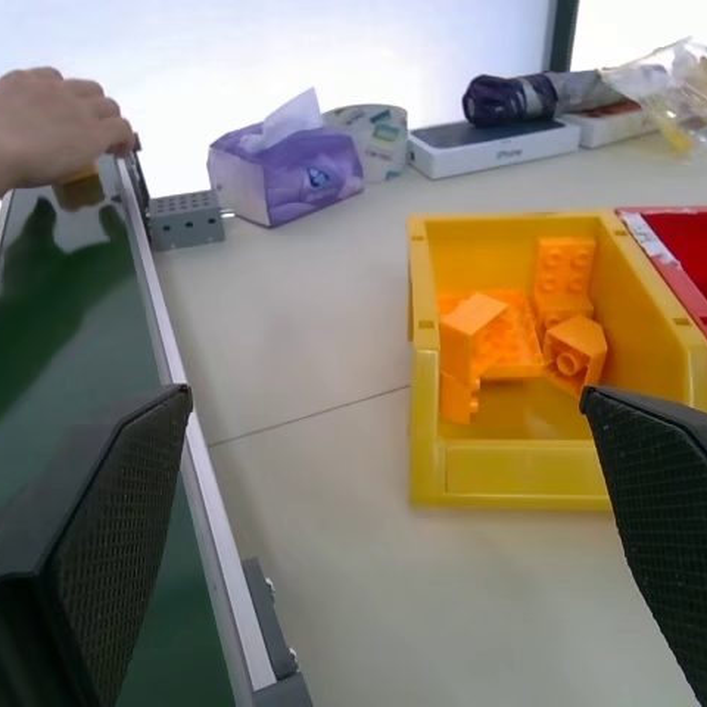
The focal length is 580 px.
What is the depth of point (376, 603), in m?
0.226
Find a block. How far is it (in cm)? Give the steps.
Location: (575, 345)
Opposite edges: (564, 388), (583, 316)
Size in the image = sqrt((583 - 564)**2 + (388 - 316)**2) = 74 px
Real size ~ 3.9 cm
Distance = focal length * real size / size in the image = 580 * 3.9 / 74 = 30.6 cm
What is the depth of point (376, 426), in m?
0.307
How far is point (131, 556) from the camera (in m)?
0.076
